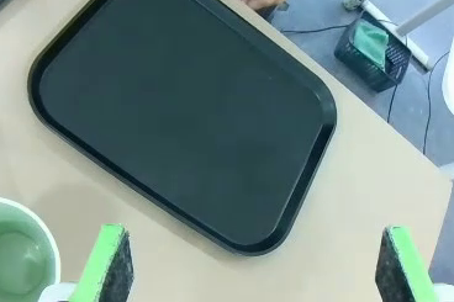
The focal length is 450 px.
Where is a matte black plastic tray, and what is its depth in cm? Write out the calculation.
Position in the image: (159, 83)
Endpoints: (73, 20), (306, 189)
Apparent size = sqrt((306 - 73)**2 + (189 - 20)**2) = 288 px
Physical size ~ 34.6 cm
Distance from the camera = focal length * physical size / apparent size = 450 * 34.6 / 288 = 54.1 cm
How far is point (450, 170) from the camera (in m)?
1.040
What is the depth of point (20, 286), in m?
0.370
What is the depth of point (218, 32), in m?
0.569
